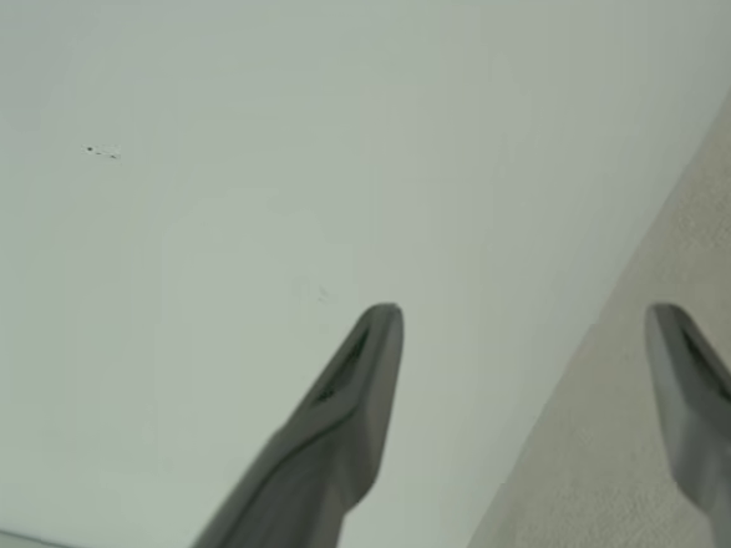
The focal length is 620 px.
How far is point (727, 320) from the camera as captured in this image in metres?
0.260

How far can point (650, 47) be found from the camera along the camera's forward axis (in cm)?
52.4

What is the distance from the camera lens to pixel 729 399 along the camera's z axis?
0.242 ft

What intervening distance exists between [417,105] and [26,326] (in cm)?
60.5

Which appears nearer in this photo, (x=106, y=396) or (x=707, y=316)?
(x=707, y=316)

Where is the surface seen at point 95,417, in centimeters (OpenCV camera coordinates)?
(-37.8, 20.7, 96.9)

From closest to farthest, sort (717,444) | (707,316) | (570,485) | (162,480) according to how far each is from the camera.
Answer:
(717,444), (707,316), (570,485), (162,480)

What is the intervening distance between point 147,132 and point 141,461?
21.13 inches

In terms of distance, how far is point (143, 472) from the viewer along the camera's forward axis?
3.333 ft

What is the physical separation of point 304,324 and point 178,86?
30.1 centimetres

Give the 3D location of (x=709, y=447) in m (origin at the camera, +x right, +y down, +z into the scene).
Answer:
(0.043, 0.022, 0.069)

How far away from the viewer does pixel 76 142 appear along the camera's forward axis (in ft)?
2.390

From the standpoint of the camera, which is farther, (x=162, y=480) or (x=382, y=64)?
(x=162, y=480)

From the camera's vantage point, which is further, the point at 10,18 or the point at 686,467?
the point at 10,18

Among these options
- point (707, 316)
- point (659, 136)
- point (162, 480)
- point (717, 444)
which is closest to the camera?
point (717, 444)

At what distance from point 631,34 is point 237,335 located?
23.17 inches

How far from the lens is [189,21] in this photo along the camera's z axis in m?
0.628

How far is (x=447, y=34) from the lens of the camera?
56.9 centimetres

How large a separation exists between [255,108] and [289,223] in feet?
0.426

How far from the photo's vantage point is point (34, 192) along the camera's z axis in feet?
2.537

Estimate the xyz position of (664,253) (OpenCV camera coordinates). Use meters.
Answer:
(0.196, -0.015, 0.370)

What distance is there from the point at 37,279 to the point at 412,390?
478mm

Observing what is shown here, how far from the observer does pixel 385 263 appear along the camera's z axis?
720mm
